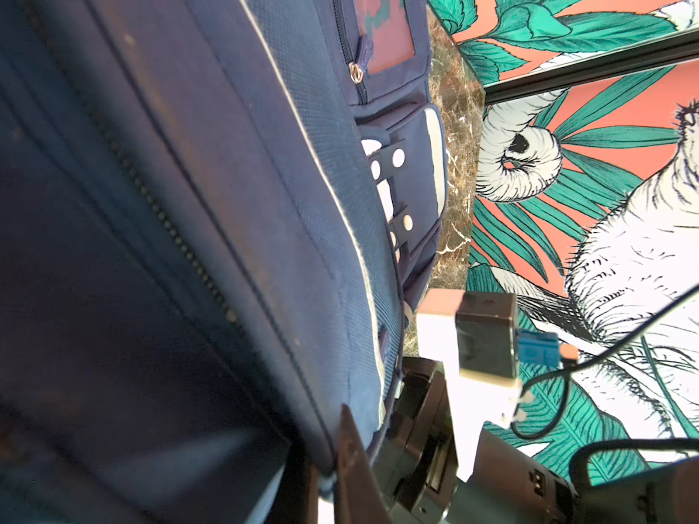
> camera to pixel column 604, row 97 longer than camera to pixel column 324, row 430?
[A] No
[B] Yes
[B] Yes
> Checking: how far is pixel column 482, row 221 from pixel column 615, row 164?
[A] 486 mm
[B] 972 mm
[C] 243 mm
[C] 243 mm
> For my depth test, please say which of pixel column 467, row 223 and pixel column 420, row 156 is the farther object.
[A] pixel column 420, row 156
[B] pixel column 467, row 223
[B] pixel column 467, row 223
> So how far away from us is pixel column 482, row 221 in this picture?
[A] 1517 mm
[B] 731 mm
[C] 352 mm
[B] 731 mm
> What's the camera depth reading for pixel column 575, row 438?
[A] 1000 mm
[B] 2639 mm
[C] 1625 mm
[D] 616 mm
[D] 616 mm
